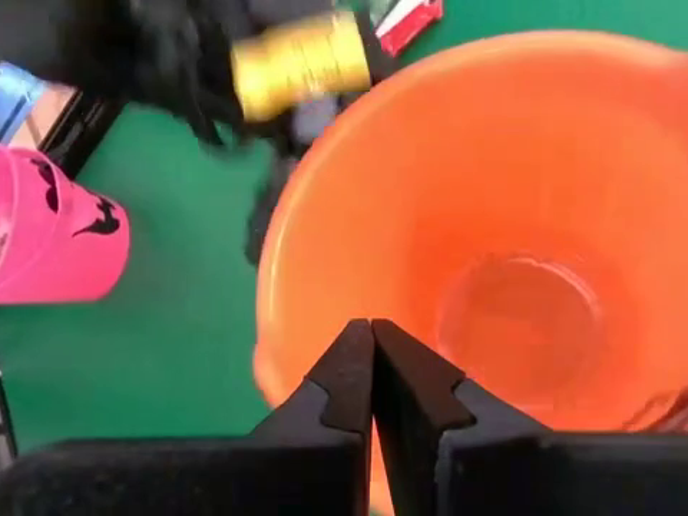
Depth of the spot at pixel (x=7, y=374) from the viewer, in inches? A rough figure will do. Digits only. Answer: 21
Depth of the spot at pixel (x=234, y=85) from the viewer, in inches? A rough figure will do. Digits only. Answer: 8
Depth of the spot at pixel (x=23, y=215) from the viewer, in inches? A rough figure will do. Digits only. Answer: 14
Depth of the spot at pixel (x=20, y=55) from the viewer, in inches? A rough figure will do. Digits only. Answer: 6
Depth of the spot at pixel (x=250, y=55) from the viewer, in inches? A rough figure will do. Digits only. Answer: 7
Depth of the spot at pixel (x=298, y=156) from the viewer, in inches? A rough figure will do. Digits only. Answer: 8
